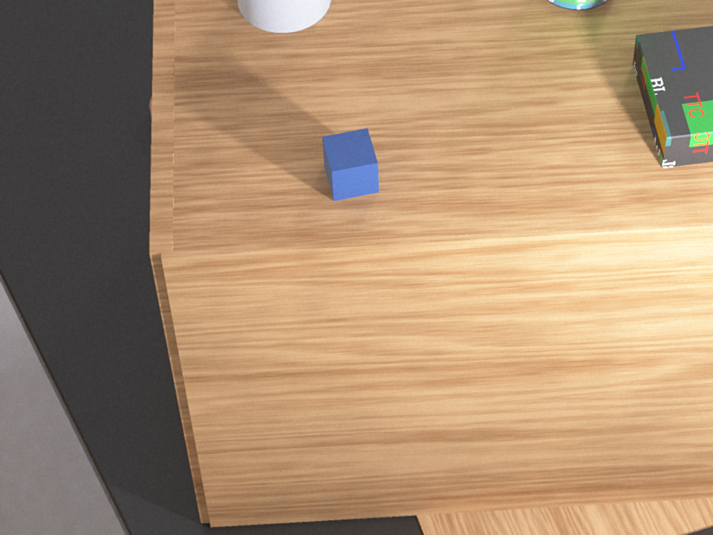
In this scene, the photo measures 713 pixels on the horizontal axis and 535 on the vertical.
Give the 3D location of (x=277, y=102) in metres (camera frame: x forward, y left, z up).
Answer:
(1.237, 0.049, 0.101)

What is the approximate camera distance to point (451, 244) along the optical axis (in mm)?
1172

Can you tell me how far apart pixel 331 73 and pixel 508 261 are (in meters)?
0.17

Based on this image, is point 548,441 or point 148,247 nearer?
point 548,441

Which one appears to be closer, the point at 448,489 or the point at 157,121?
the point at 157,121

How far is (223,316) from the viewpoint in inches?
48.04

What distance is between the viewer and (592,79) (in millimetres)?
1241

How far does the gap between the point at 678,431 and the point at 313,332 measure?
277 millimetres

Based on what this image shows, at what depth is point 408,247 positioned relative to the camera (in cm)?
117.3

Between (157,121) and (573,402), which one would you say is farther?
(573,402)

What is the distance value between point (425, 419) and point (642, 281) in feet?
0.63

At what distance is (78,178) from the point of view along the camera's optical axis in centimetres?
162.3

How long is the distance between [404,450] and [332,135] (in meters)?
0.27

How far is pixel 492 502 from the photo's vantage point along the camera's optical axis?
4.649 feet

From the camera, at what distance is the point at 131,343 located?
152.5 cm

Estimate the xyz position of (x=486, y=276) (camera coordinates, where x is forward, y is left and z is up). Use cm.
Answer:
(119.9, -7.7, -0.5)

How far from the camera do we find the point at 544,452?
4.479 ft
